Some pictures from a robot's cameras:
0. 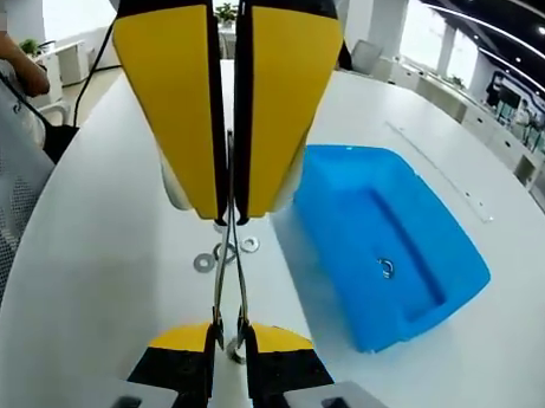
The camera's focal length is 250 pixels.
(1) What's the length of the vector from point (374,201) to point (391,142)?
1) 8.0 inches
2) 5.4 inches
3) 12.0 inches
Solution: 1
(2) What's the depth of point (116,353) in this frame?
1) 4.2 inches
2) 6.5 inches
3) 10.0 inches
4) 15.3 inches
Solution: 1
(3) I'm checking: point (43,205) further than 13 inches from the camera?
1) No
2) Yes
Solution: 1
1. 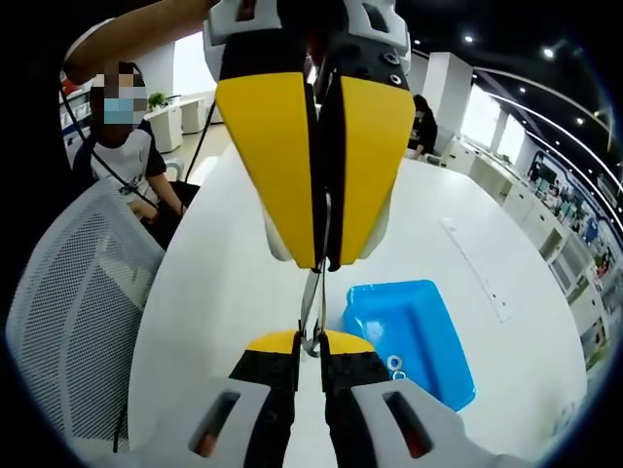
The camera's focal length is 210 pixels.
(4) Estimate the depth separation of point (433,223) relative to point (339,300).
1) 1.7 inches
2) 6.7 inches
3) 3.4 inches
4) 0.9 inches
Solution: 2
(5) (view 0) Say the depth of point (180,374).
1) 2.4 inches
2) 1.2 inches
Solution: 1
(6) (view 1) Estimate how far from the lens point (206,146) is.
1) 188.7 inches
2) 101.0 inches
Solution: 2
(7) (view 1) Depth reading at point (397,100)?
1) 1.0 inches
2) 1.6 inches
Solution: 2
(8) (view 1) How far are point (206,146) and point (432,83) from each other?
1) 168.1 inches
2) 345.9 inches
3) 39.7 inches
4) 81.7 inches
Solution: 1
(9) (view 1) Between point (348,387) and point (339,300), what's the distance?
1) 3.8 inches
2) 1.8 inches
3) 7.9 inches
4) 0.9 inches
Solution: 3
